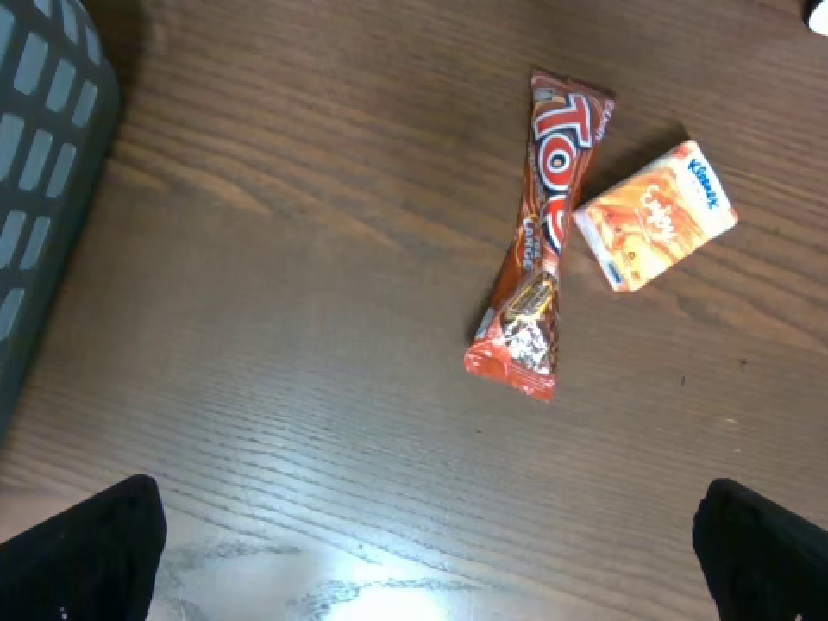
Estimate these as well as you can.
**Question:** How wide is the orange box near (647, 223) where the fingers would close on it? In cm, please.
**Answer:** 5.1

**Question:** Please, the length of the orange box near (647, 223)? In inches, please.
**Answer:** 3.1

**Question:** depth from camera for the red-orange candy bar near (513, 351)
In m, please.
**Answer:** 0.303

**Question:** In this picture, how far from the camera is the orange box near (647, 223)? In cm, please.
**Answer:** 30.0

